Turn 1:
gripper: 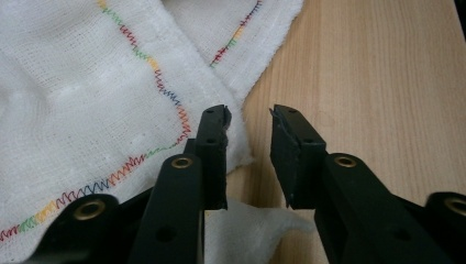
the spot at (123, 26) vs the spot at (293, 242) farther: spot at (123, 26)
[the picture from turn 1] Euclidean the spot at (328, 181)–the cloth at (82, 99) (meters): 0.129
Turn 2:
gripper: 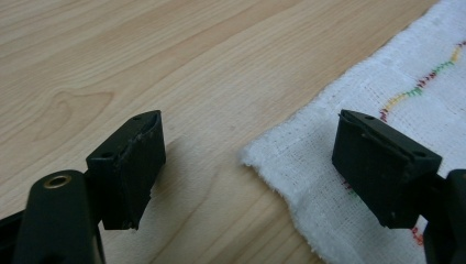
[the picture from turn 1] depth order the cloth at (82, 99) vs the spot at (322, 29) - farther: spot at (322, 29)
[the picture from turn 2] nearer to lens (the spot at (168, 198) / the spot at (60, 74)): spot at (168, 198)
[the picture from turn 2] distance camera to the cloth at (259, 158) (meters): 0.104
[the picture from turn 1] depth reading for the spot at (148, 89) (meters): 0.131
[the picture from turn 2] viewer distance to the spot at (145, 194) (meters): 0.075
